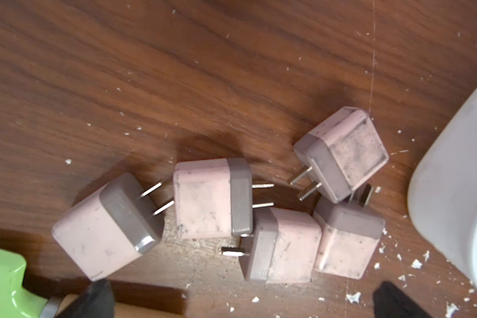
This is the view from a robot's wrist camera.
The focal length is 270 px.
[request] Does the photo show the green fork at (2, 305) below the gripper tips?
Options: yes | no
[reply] yes
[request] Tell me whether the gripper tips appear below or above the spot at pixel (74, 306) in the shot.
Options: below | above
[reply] above
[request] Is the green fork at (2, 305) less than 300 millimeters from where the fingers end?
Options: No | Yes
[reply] Yes
